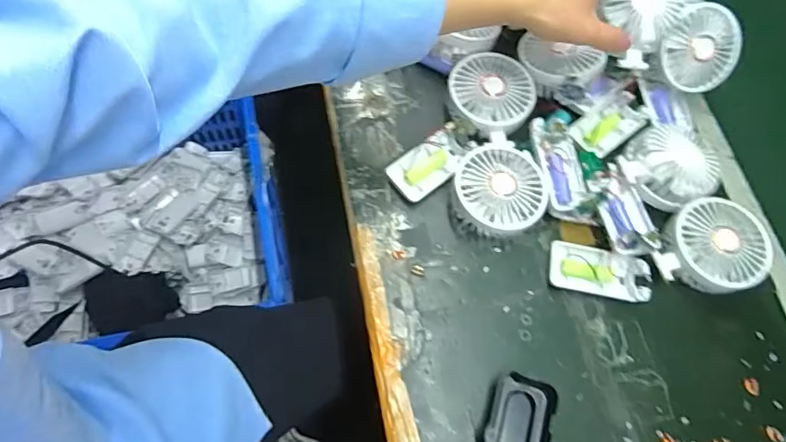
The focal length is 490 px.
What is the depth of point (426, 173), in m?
0.489
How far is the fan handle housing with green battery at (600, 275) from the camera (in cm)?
46.4
